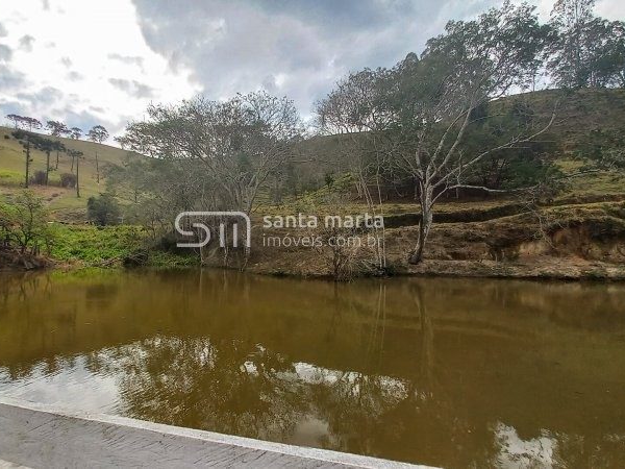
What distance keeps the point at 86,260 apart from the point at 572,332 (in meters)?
28.1

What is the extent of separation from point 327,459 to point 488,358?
25.9 feet

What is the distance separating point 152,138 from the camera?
26.7m

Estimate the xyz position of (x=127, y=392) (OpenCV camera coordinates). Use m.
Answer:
(-2.78, 2.37, 5.68)

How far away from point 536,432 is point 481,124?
23.1 meters

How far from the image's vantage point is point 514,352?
8.39 m

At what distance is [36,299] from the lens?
1331cm

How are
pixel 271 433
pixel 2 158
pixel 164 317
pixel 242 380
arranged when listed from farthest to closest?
pixel 2 158, pixel 164 317, pixel 242 380, pixel 271 433

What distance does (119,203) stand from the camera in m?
43.6

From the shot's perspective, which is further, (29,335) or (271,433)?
(29,335)

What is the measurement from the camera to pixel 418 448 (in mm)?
4446

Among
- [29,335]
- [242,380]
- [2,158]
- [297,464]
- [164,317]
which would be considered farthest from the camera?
[2,158]

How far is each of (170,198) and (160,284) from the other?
43.2ft

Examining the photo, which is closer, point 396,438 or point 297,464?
point 297,464

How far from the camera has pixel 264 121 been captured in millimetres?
25641

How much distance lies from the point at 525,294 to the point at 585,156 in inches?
463

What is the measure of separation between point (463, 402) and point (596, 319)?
8.35 metres

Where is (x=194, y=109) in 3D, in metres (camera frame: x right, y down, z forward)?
(-7.81, -8.17, 25.18)

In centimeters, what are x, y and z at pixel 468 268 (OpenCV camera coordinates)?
(815, 179, 2134)

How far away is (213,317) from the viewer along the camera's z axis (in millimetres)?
11051

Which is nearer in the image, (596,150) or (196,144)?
(596,150)

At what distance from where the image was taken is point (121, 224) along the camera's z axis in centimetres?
4109

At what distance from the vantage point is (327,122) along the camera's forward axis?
22953 mm
